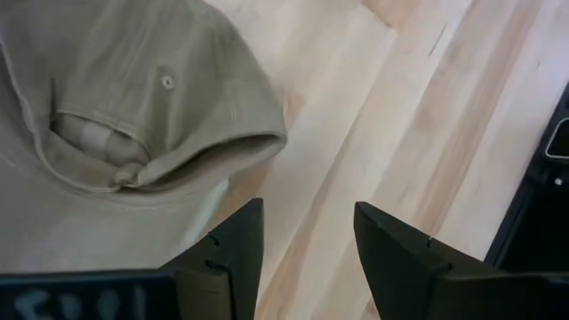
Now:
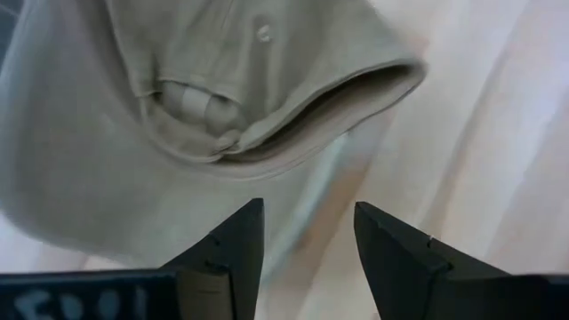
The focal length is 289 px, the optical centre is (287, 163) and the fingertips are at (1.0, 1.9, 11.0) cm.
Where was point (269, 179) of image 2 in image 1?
[163, 209]
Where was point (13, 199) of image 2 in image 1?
out of view
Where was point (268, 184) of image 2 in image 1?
[161, 214]
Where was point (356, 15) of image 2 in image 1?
[248, 78]
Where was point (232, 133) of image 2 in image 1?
[132, 167]
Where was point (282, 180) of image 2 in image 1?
[173, 211]
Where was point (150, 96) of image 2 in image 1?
[47, 127]
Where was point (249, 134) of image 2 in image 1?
[147, 172]
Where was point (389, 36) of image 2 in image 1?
[272, 104]
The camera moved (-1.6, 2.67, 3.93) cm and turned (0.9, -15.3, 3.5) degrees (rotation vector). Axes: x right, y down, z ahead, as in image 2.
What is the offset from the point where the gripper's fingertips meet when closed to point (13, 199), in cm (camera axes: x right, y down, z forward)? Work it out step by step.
Same point in image 1: out of view, so can't triangulate
Depth by eye: about 14.0 cm
Right of the camera = (x - centre x) * depth / focal length = (13 - 287) * 14.0 / 289 = -13.3 cm
Down from the camera = (y - centre y) * depth / focal length = (199 - 163) * 14.0 / 289 = 1.7 cm
From the fingertips = (right, down, depth) - fingertips = (-13.3, 1.7, 14.0) - (1.0, 1.9, 11.0) = (-14.3, -0.2, 3.0) cm
Between the fingers? no
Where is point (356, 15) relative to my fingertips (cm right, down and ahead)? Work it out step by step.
Same point in image 1: (248, 78)
Lens distortion: small
Without the rotation = (248, 78) rotated by (-0.9, 15.3, -3.5) degrees = (321, 83)
Disparity in y = 83 - 15 = 68 px
Pixels from centre = 83 - 163 = -80 px
Depth = (focal length * move down - pixels from centre * move ahead) / disparity = (289 * 2.67 - (-80) * 3.93) / 68 = (771.63 - (-314.4)) / 68 = 1086.03 / 68 = 16.0 cm
Right of the camera = (x - centre x) * depth / focal length = (356 - 287) * 16.0 / 289 = 3.8 cm
Down from the camera = (y - centre y) * depth / focal length = (15 - 163) * 16.0 / 289 = -8.2 cm
From the fingertips = (right, down, depth) - fingertips = (3.8, -8.2, 16.0) - (1.0, 1.9, 11.0) = (2.8, -10.1, 5.0) cm
Between the fingers? no
